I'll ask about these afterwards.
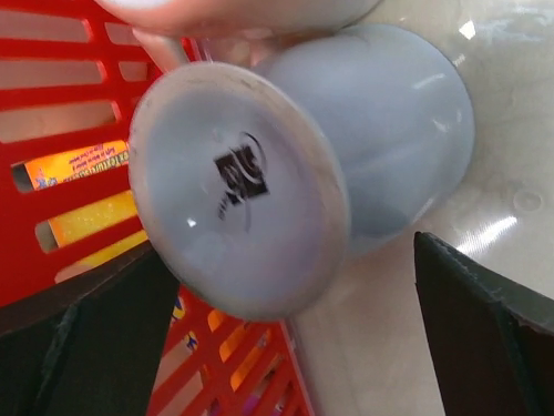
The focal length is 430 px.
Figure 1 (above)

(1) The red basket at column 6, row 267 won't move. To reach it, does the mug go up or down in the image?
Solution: Down
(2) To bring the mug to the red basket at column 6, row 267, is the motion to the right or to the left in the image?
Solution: Left
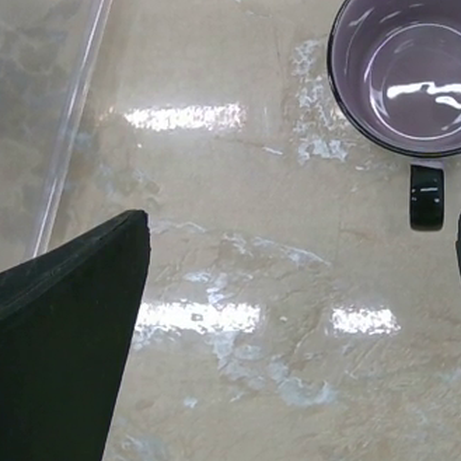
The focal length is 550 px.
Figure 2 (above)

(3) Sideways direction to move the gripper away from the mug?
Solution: Left
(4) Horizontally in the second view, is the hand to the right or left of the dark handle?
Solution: Left
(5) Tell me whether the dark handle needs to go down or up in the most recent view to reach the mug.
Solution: Up
